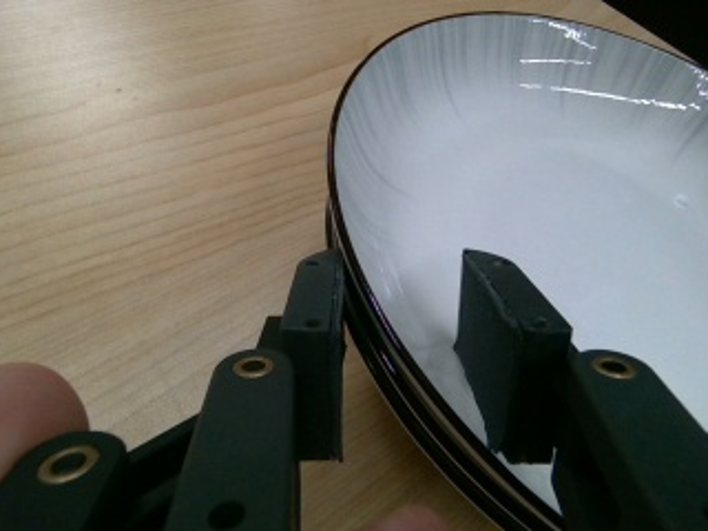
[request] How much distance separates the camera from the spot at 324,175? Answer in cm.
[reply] The depth is 18.0 centimeters.
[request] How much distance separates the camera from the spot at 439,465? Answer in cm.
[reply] The depth is 8.6 centimeters.
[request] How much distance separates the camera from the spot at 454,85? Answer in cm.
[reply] The depth is 17.3 centimeters.
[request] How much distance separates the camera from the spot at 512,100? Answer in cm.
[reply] The depth is 18.4 centimeters.
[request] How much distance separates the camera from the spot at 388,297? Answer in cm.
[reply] The depth is 12.2 centimeters.
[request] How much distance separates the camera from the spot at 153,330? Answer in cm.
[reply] The depth is 13.4 centimeters.
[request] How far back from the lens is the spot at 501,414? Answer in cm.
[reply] 7.5 centimeters or so.
